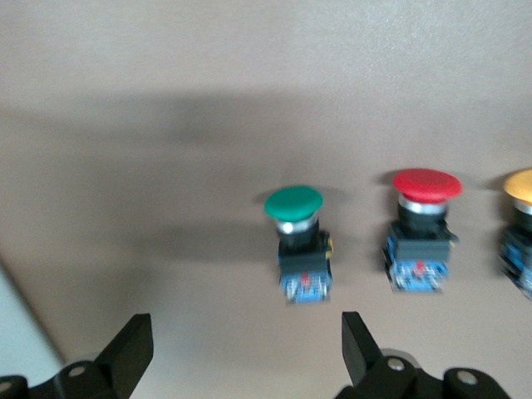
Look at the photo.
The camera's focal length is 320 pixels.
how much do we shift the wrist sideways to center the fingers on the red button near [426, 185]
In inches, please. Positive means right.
4.0

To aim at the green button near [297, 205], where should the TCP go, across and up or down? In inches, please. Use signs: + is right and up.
[1.1, 2.1]

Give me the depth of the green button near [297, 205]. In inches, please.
7.8

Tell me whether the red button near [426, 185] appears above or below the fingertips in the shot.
above

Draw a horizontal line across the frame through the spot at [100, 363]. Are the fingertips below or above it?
above

